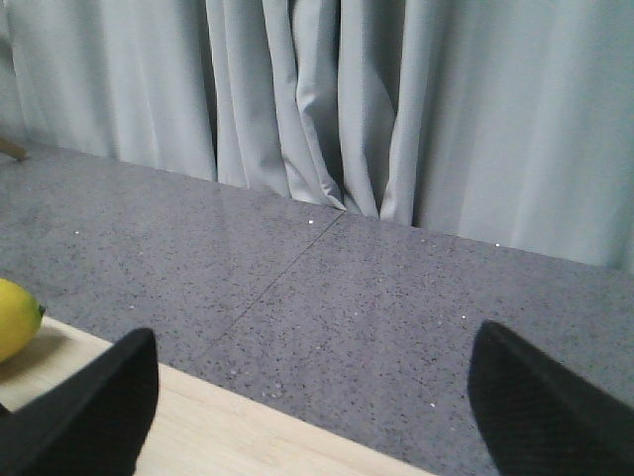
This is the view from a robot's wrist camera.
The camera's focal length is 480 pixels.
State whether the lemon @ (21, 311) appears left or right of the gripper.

Left.

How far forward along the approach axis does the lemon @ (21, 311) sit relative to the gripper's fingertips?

19.4 cm.

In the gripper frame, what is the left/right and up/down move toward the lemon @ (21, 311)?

Left by 20.0 cm; down by 9.8 cm.

